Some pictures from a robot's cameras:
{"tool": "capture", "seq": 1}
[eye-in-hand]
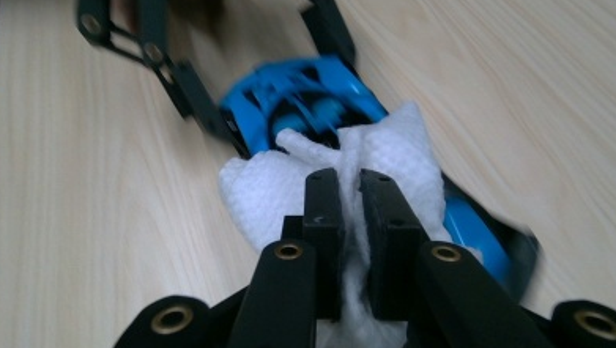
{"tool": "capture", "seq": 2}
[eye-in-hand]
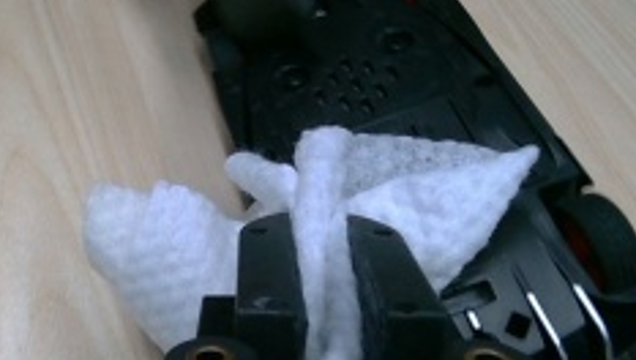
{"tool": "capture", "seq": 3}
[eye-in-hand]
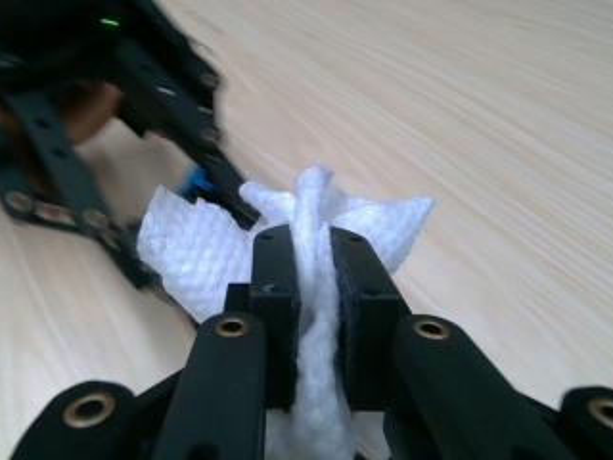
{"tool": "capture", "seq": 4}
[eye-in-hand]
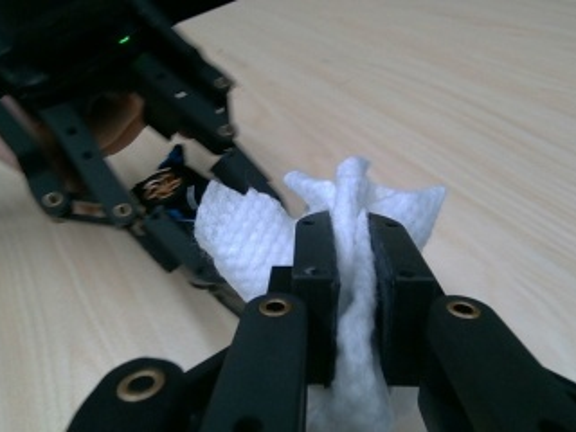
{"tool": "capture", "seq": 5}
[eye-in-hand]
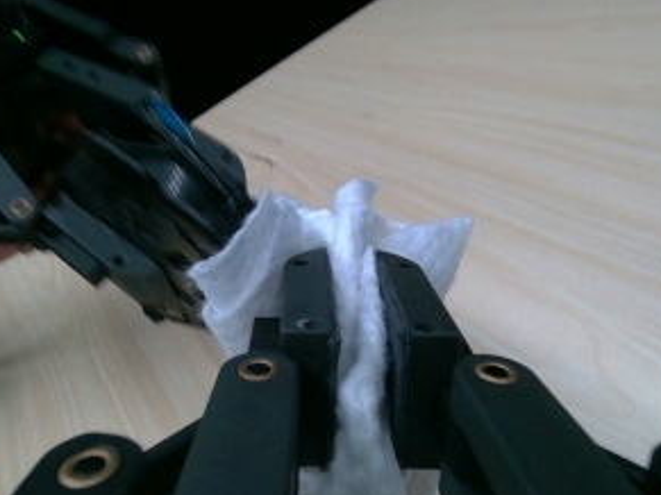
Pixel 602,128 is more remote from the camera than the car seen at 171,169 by 5 inches.
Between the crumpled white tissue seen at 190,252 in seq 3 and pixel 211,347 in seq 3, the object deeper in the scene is the crumpled white tissue seen at 190,252 in seq 3.
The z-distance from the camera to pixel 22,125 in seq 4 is 5 inches.
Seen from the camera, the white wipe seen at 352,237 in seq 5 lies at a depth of 4 inches.
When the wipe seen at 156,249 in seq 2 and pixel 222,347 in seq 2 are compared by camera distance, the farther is the wipe seen at 156,249 in seq 2.
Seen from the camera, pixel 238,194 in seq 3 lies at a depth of 6 inches.
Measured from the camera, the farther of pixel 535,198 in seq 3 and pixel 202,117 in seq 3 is pixel 535,198 in seq 3.
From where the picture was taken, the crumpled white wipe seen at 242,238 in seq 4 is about 5 inches away.
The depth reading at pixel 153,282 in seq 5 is 5 inches.
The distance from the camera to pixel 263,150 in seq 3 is 10 inches.
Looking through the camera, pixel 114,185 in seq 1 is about 6 inches away.
